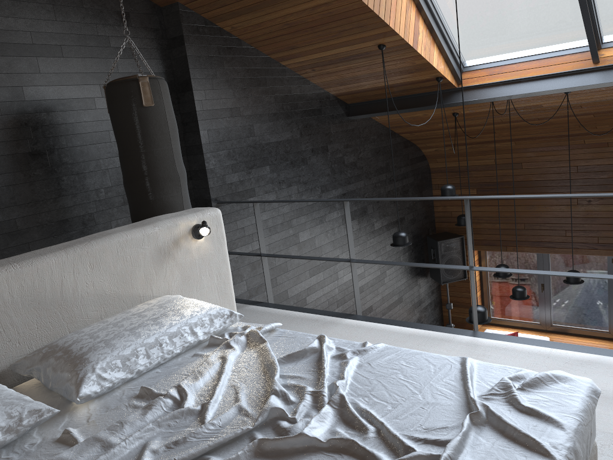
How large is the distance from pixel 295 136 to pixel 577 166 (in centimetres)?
404

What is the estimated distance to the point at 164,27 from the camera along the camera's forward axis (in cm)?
458

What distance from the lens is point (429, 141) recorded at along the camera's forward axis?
7.76 m

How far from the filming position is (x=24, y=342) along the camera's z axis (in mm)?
2183

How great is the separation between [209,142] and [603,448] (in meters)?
3.74

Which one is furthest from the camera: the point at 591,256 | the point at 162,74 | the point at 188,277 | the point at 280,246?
the point at 591,256

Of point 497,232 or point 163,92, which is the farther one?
point 497,232

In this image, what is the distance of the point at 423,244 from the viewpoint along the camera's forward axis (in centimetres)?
825

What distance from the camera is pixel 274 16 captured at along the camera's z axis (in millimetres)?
4519

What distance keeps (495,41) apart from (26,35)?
4.17 metres

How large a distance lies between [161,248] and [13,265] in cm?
72

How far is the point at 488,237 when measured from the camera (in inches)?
319

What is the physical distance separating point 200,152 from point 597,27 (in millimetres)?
3676

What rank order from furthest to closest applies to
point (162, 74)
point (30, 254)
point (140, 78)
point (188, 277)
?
1. point (162, 74)
2. point (140, 78)
3. point (188, 277)
4. point (30, 254)

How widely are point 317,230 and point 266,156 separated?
1161 millimetres

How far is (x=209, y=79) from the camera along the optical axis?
15.5 feet

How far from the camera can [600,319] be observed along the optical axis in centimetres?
787

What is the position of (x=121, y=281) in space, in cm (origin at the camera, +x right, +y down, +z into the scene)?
(-89, 25, 254)

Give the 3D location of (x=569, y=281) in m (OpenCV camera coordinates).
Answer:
(2.88, 0.57, 5.81)

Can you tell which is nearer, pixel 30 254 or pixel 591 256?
pixel 30 254

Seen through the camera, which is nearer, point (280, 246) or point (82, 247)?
point (82, 247)

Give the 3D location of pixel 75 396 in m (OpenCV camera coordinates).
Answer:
(-0.80, 0.58, 1.84)

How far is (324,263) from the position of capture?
20.2 feet
